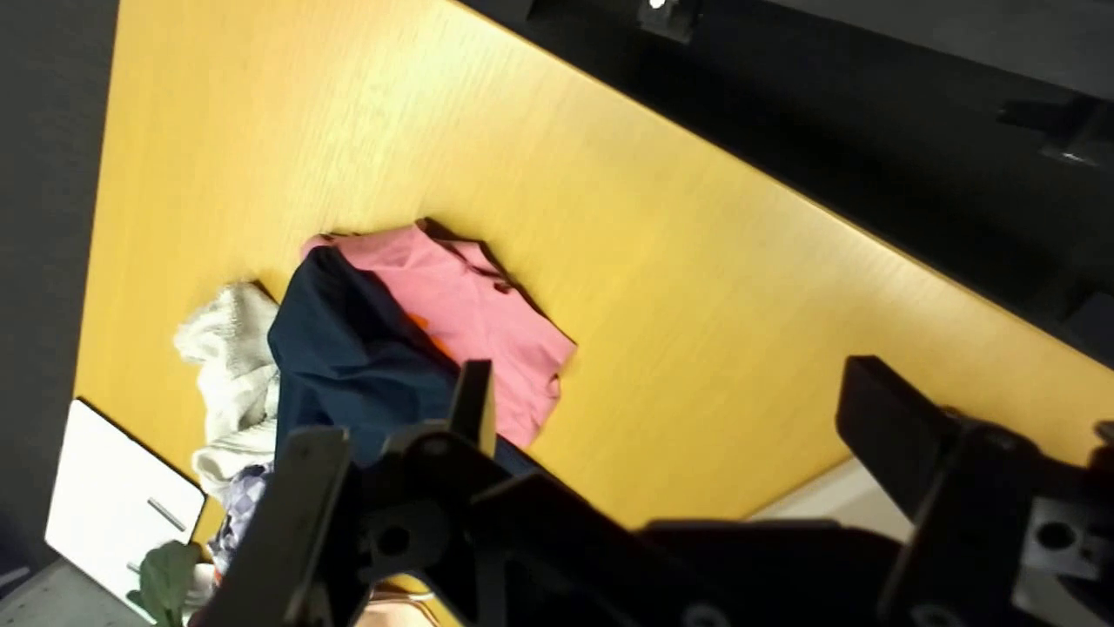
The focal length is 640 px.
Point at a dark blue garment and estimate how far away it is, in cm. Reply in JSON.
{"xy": [365, 371], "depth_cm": 49.7}
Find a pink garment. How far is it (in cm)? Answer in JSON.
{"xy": [454, 293], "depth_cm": 52.0}
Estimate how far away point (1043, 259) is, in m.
1.02
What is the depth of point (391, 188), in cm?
52.2
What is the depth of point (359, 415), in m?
0.51
